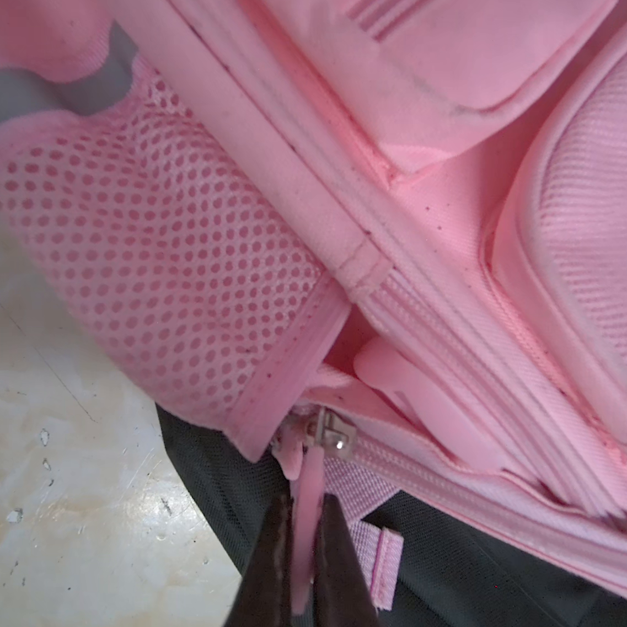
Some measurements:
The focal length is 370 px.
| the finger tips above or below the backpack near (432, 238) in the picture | below |
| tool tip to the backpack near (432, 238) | 0.075 m |
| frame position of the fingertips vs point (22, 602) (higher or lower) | higher |
